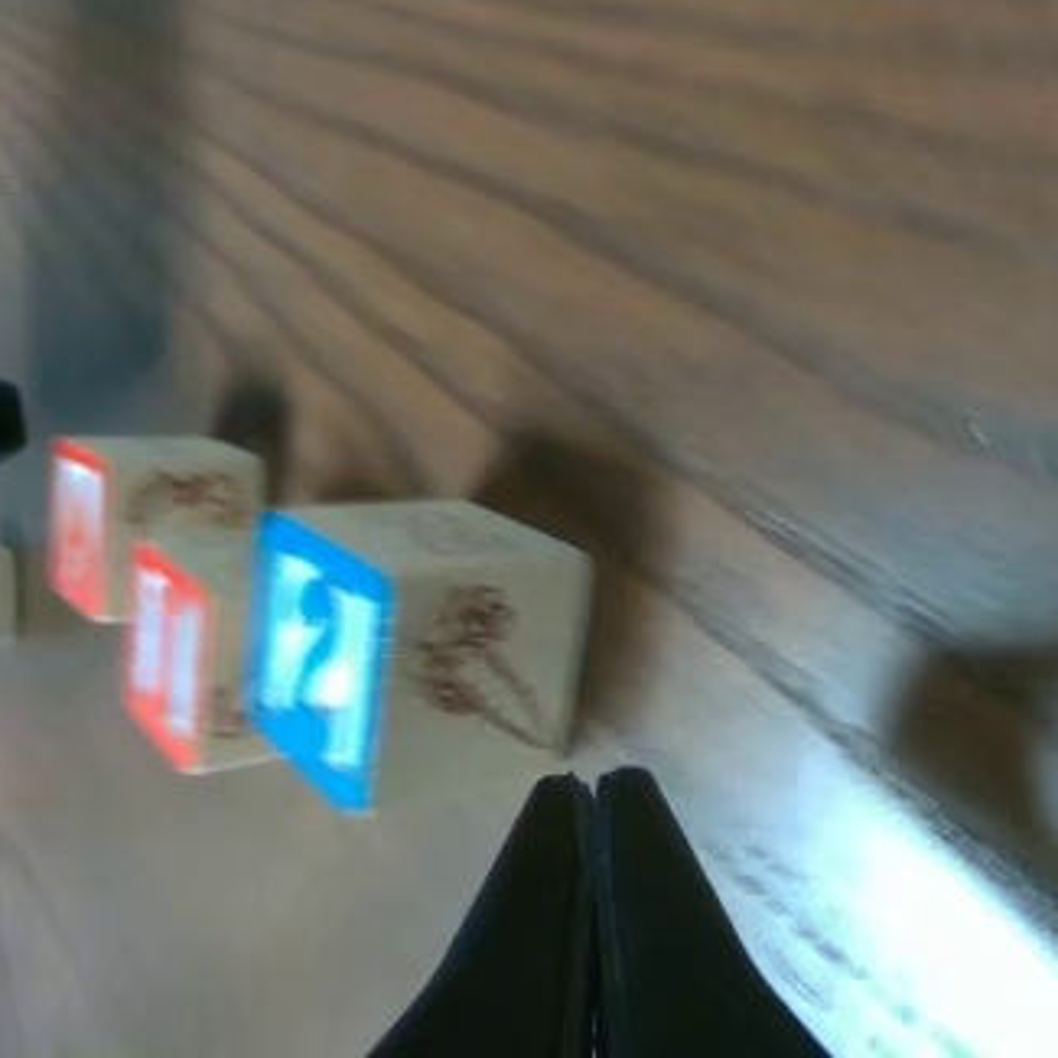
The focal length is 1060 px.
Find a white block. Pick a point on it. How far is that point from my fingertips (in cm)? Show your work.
Where the fingertips would meet: pixel (577, 855), depth ≈ 9.5 cm
White block: pixel (418, 597), depth ≈ 11.8 cm
Ahead = object depth − fingertip depth = 11.8 − 9.5 = 2.3 cm
Right of the fingertips ≈ -1.8 cm
Down from the fingertips ≈ -2.0 cm
Distance = √(ahead² + right² + down²) = √(2.3² + (-1.8)² + (-2.0)²) = 3.5 cm
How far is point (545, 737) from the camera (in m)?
0.134
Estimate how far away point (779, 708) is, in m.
0.110
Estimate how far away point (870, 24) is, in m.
0.101
